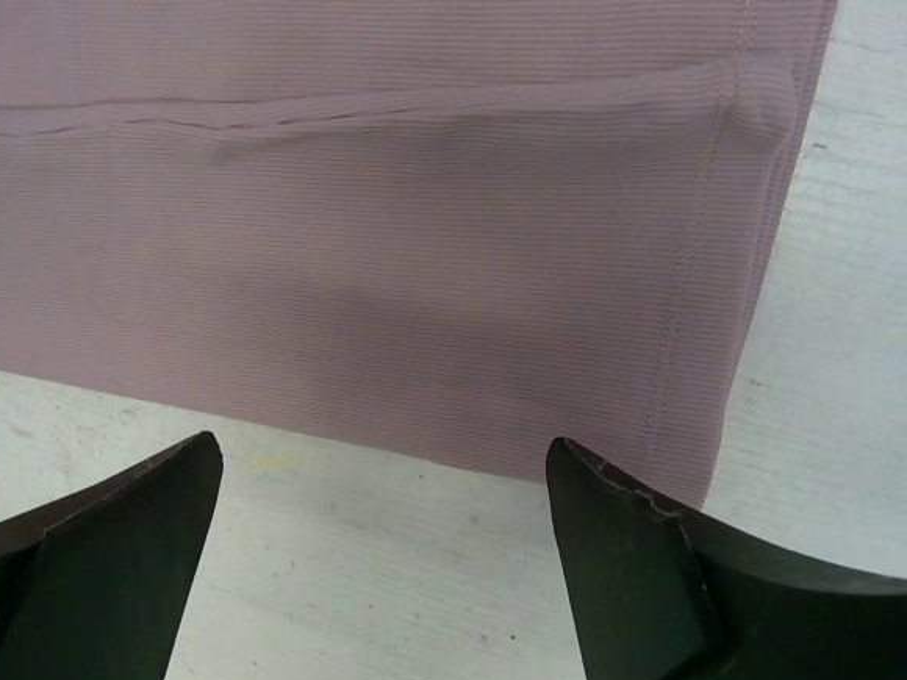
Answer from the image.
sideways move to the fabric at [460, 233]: right 2 centimetres
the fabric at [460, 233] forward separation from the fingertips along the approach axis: 7 centimetres
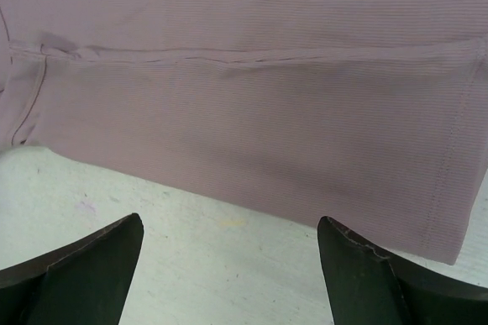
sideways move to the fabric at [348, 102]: right 7 centimetres
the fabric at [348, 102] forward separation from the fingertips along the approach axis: 9 centimetres
